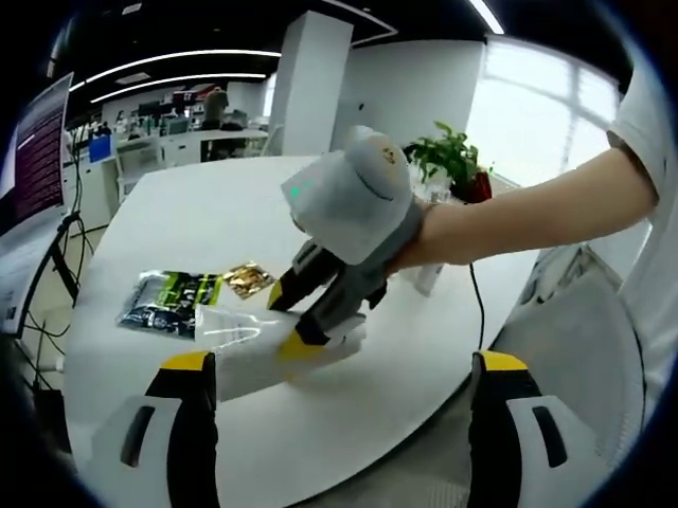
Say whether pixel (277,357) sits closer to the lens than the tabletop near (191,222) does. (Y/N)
Y.
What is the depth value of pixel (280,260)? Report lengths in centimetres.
37.3 cm.
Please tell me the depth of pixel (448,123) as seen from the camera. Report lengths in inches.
85.5 in.
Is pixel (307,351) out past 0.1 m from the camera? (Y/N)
Y.
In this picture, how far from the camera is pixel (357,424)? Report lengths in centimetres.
17.6 cm.
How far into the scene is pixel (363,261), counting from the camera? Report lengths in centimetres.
15.2 cm.
